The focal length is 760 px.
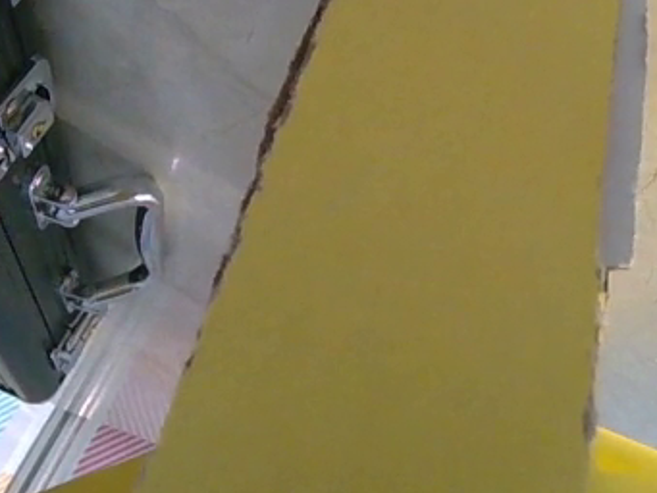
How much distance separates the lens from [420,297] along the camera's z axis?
6.6cm

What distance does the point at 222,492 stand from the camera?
0.060m

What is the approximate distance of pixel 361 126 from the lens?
0.245 ft

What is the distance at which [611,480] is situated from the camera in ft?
0.245

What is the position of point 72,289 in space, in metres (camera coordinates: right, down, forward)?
(-0.113, 0.019, 0.347)

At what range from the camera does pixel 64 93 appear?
261 millimetres

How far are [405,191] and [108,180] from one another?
0.252 metres

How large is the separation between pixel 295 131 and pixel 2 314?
0.863ft

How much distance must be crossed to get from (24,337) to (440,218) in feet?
0.994

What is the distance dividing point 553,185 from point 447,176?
0.034 feet

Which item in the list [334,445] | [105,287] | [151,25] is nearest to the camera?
[334,445]

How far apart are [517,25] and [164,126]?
0.623 ft

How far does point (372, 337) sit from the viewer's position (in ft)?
0.213

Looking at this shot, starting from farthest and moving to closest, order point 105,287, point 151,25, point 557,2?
point 105,287
point 151,25
point 557,2

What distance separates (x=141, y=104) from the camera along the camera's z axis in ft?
0.815

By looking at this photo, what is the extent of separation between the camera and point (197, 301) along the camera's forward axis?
39.2 centimetres

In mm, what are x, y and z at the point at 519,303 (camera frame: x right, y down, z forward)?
(17, 5, 66)

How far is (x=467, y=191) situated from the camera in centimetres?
7.1

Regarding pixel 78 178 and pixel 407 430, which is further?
pixel 78 178

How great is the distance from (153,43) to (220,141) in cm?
4.3

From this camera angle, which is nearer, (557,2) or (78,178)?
(557,2)

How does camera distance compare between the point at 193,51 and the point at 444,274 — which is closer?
the point at 444,274

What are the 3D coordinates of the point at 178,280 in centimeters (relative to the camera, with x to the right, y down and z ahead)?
(-7.2, 1.6, 37.6)
